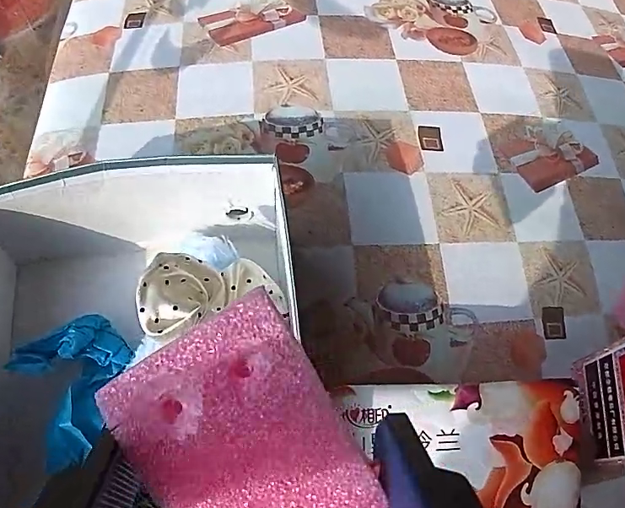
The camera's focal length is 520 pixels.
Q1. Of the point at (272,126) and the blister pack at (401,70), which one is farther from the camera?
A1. no blister pack visible

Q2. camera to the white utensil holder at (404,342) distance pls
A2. white utensil holder not found

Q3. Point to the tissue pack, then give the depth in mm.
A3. (473,437), 255 millimetres

